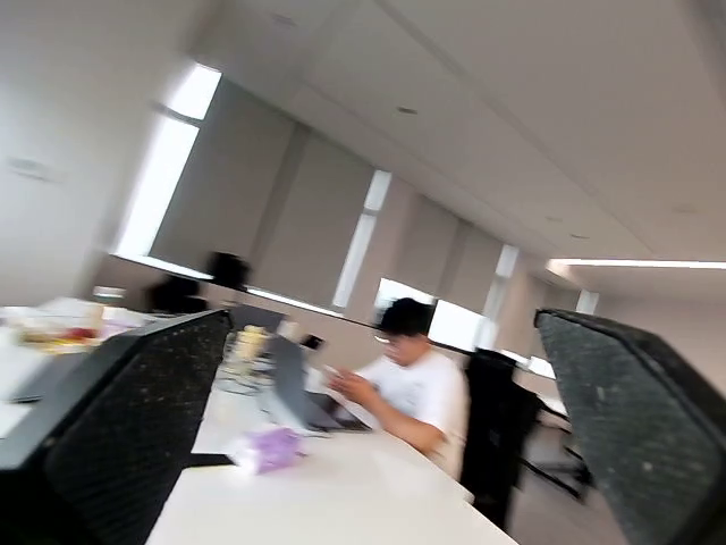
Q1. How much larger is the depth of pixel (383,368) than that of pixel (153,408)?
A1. Close to 54.9 in.

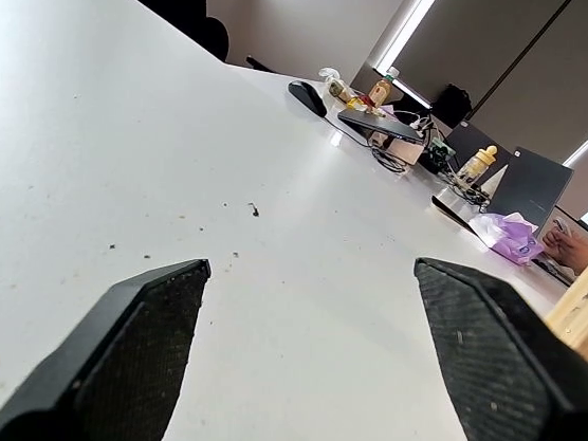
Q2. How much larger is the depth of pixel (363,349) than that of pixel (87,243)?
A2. Close to 1.6 in.

